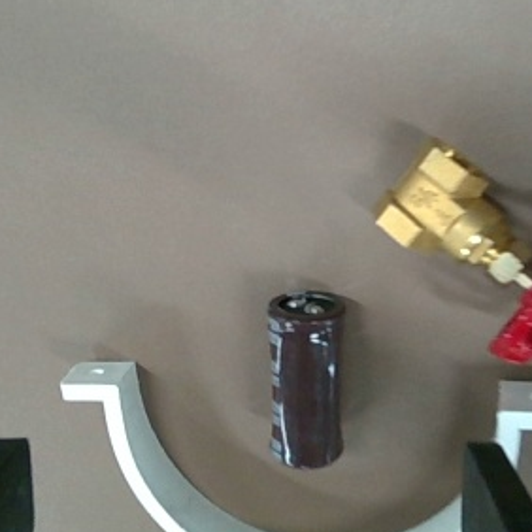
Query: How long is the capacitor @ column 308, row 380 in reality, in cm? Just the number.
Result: 6.6
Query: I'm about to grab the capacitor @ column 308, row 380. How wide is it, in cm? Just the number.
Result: 2.5
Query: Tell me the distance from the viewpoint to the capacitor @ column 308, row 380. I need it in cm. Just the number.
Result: 26.6
